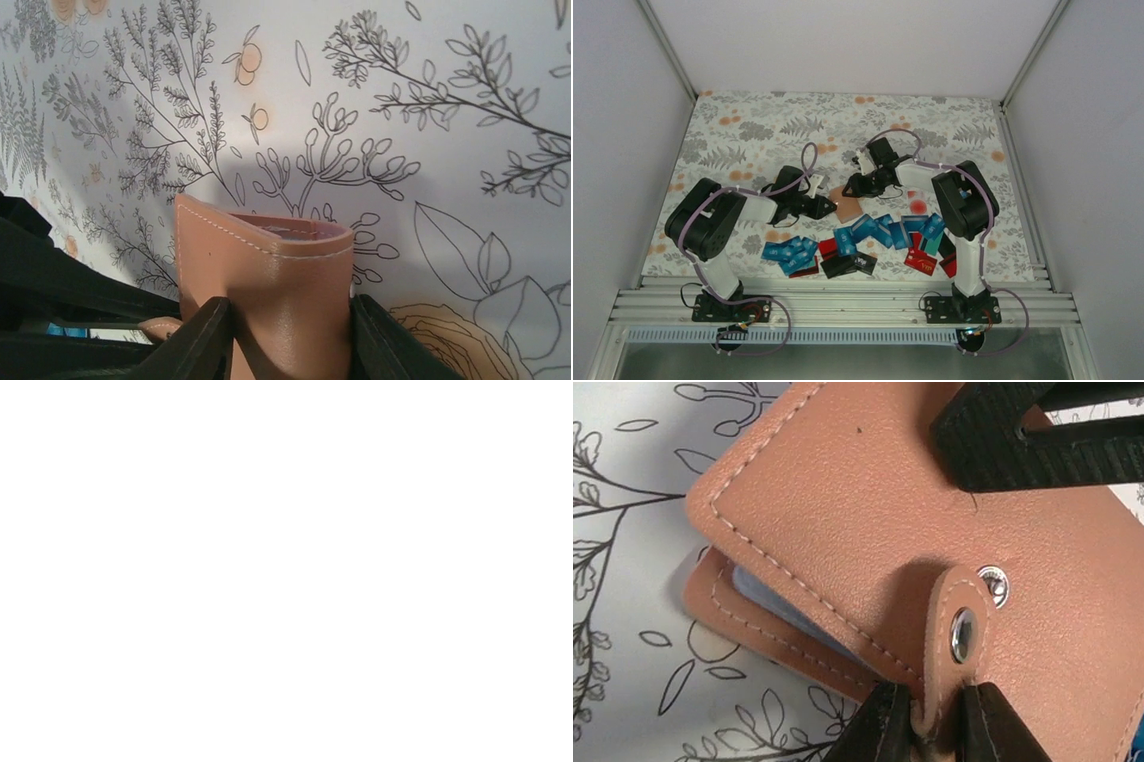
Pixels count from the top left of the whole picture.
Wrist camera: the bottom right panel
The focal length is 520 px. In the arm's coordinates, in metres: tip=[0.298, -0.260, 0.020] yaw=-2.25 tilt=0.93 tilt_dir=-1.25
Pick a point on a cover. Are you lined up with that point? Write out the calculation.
Cover: pixel (872, 504)
Where the gripper would land, going straight down: (938, 712)
Gap right in the image: about -0.020 m
Gap up in the image: about 0.034 m
Image right, in the arm's axes = (cos(yaw), sin(yaw)) = (cos(-2.25), sin(-2.25)) = (-0.628, -0.778)
Image up, in the arm's axes = (-sin(yaw), cos(yaw)) = (0.778, -0.628)
Move = gap right * image right + gap up * image up = -0.020 * (-0.628, -0.778) + 0.034 * (0.778, -0.628) = (0.039, -0.006) m
Target = tip + move = (0.298, -0.260) + (0.039, -0.006) = (0.337, -0.266) m
Length of the move = sqrt(0.039^2 + (-0.006)^2) = 0.039 m
Lined up (within 0.02 m)? 0.039 >= 0.02, so no
